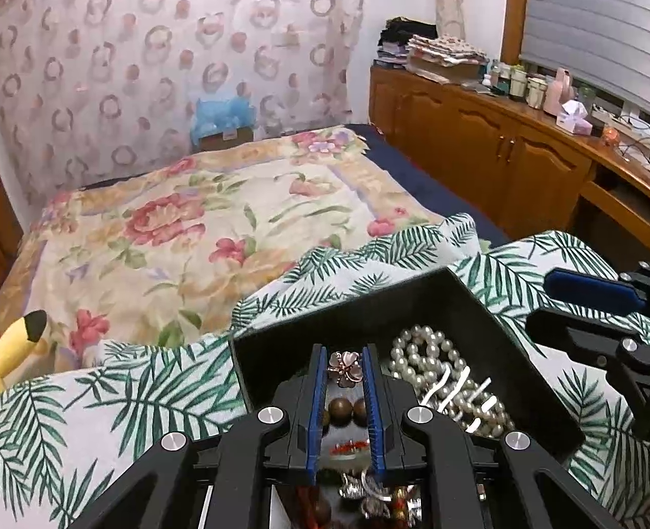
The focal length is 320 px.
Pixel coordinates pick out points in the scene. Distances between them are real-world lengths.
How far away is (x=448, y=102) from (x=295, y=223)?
1.126 metres

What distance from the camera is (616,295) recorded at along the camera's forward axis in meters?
0.106

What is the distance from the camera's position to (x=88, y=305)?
1.906 feet

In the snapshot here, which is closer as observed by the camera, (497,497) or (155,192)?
(497,497)

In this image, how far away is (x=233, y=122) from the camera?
163.3 cm

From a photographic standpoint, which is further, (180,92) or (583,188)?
(180,92)

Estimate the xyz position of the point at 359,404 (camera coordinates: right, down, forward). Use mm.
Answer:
(18, 77, 162)

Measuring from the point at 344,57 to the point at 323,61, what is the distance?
0.147 metres

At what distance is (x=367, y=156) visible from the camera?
113.2cm

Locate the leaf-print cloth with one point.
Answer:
(87, 414)

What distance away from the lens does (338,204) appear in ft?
2.849

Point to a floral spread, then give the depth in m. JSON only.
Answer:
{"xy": [191, 244], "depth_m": 0.746}

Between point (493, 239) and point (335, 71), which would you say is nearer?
point (493, 239)

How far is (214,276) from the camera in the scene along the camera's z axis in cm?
64.9

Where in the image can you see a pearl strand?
[427,363]

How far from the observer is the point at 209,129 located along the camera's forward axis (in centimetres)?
160.2

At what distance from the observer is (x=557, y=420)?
0.108m

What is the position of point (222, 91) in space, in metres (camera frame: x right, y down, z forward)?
(-0.610, -1.009, 1.590)

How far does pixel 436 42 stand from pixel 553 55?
0.647 metres

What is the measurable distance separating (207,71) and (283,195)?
3.943 ft
